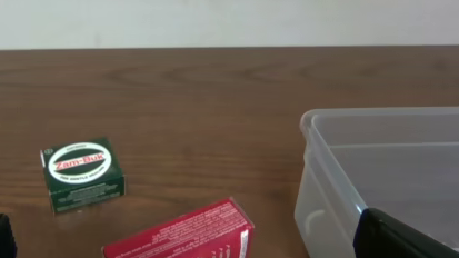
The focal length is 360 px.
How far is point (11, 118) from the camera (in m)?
0.428
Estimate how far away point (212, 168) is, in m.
0.363
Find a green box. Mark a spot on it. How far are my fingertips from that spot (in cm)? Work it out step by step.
Where the fingertips would meet: pixel (173, 229), depth ~ 9.5 cm
Green box: pixel (80, 164), depth ~ 32.4 cm
Forward = object depth - fingertip depth = 32.4 - 9.5 = 22.9 cm
Right of the fingertips ~ -8.5 cm
Down from the fingertips ~ 2.2 cm
Total distance = sqrt(forward**2 + right**2 + down**2) = sqrt(22.9**2 + (-8.5)**2 + 2.2**2) = 24.5 cm
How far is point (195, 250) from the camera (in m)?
0.201
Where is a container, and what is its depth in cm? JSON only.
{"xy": [429, 164], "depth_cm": 30.1}
